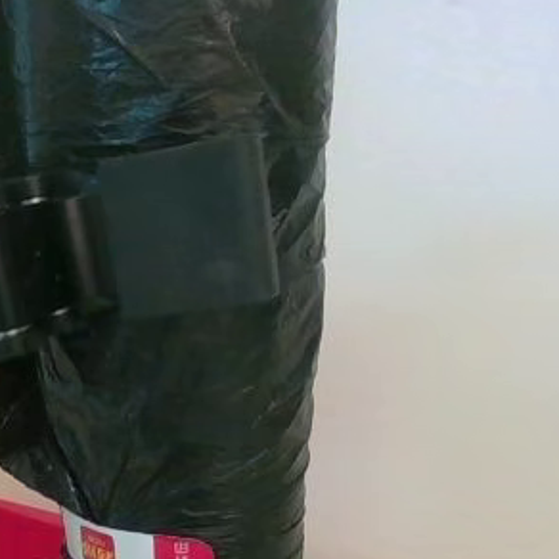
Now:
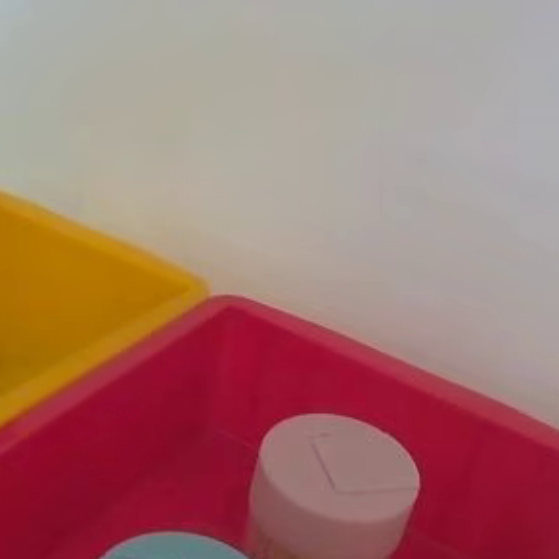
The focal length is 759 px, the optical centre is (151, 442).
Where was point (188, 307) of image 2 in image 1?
out of view
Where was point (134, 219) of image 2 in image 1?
out of view
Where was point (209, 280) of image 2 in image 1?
out of view
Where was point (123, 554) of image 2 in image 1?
out of view
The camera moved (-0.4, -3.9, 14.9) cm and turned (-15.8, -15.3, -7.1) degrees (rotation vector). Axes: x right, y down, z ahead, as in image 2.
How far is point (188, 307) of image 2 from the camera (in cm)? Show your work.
Same point in image 1: out of view, so can't triangulate
Depth by eye: about 33.1 cm
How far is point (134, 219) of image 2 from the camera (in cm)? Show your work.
Same point in image 1: out of view, so can't triangulate
Depth by eye: about 44.5 cm
